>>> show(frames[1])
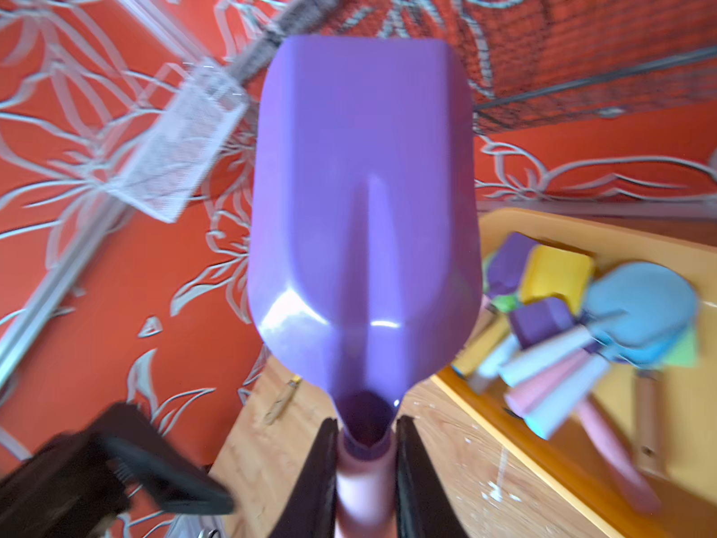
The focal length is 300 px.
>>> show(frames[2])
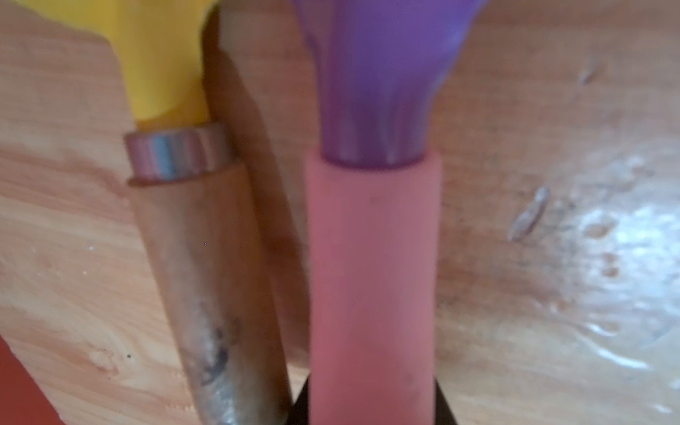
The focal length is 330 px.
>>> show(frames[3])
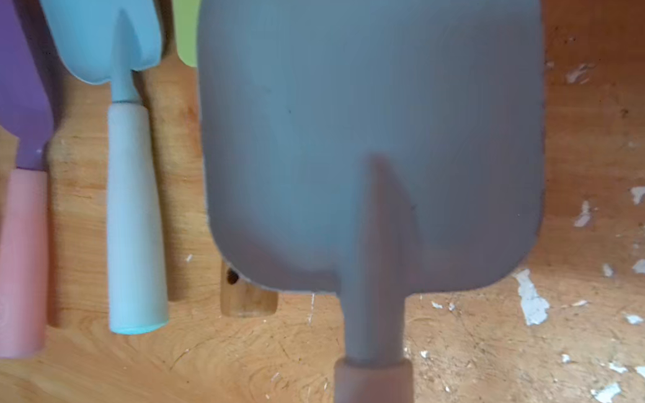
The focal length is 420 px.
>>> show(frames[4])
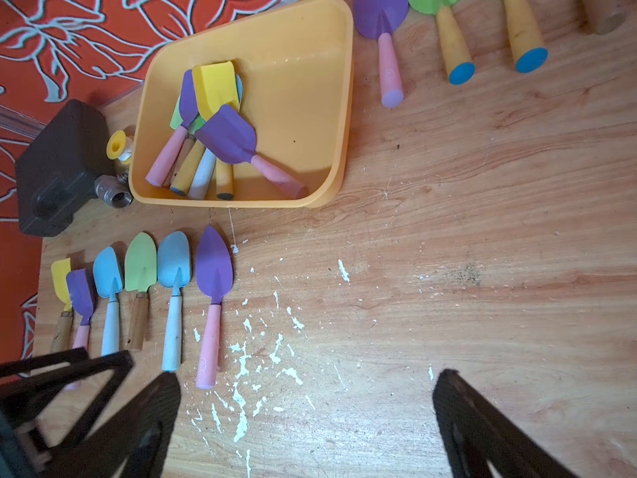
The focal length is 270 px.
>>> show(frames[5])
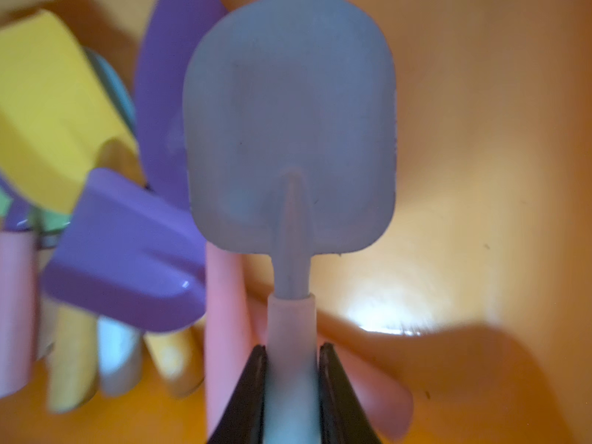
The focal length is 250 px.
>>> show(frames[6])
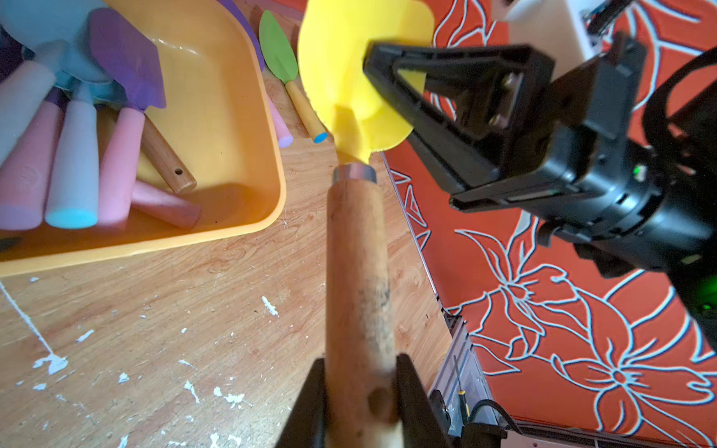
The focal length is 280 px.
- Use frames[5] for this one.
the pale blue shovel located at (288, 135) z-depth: 8.6 cm
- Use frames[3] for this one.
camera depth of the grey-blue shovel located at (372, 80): 8.9 cm
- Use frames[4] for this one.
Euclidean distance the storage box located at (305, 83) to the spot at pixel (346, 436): 43.9 cm
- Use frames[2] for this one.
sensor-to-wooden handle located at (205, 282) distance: 7.2 cm
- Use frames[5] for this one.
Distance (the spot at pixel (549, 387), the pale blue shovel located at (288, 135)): 16.5 cm
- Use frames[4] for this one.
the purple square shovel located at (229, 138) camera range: 40.4 cm
